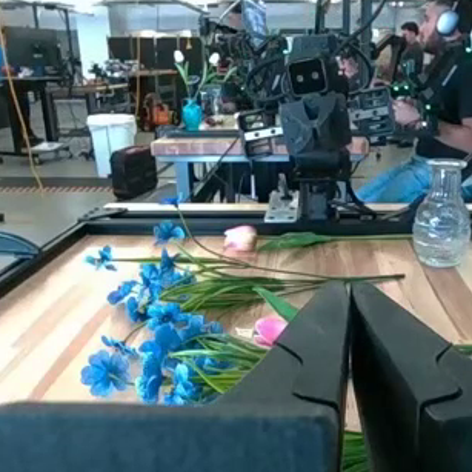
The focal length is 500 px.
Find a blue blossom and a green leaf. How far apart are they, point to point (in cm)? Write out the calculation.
Blue blossom: at (106, 371), depth ≈ 39.4 cm
Green leaf: at (291, 240), depth ≈ 71.9 cm
Difference in the image plane ≈ 16.4 cm
Depth difference = 71.9 - 39.4 = 32.5 cm
Straight-line distance = sqrt(difference in the image plane^2 + depth difference^2) = sqrt(16.4^2 + 32.5^2) = 36.4 cm
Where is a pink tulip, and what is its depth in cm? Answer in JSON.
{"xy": [266, 323], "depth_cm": 45.0}
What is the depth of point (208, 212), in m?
0.835
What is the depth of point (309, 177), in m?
0.758
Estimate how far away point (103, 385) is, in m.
0.390
